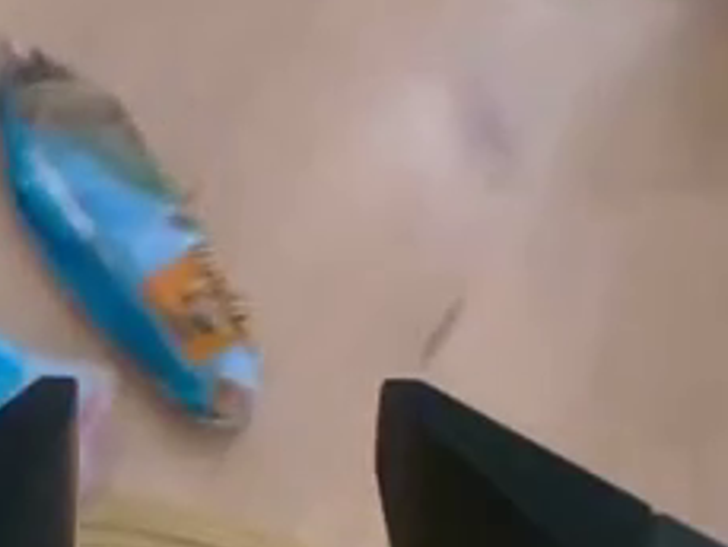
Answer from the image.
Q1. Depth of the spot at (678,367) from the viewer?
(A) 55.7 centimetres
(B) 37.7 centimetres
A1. B

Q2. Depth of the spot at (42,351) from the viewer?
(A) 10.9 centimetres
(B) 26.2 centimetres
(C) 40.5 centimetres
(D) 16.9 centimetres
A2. B

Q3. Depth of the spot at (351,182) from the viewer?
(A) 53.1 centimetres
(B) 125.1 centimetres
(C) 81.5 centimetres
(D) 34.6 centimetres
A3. D

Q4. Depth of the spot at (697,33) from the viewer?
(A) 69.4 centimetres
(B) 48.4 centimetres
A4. B

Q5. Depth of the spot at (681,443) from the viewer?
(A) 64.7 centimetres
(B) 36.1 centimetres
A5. B

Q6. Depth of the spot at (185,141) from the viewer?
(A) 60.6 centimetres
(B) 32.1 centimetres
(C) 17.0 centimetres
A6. B

